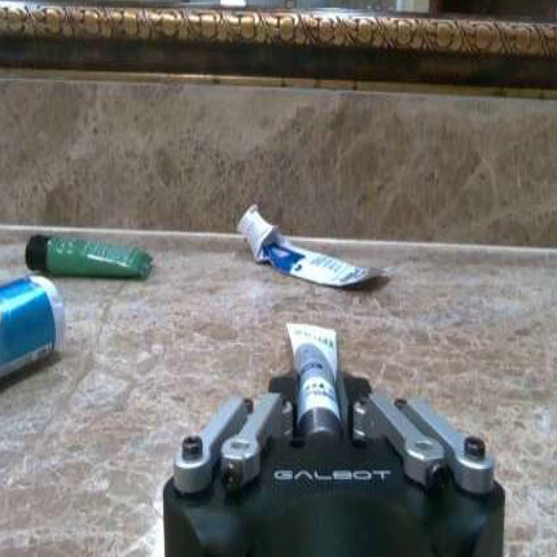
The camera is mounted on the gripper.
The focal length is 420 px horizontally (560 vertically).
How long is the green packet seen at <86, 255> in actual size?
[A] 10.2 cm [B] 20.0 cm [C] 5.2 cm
A
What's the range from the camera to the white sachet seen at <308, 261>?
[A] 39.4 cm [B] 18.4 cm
A
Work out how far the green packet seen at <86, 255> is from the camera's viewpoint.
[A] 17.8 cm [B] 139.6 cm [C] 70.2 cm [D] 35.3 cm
D
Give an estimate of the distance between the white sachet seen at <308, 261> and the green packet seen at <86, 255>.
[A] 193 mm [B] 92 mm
A
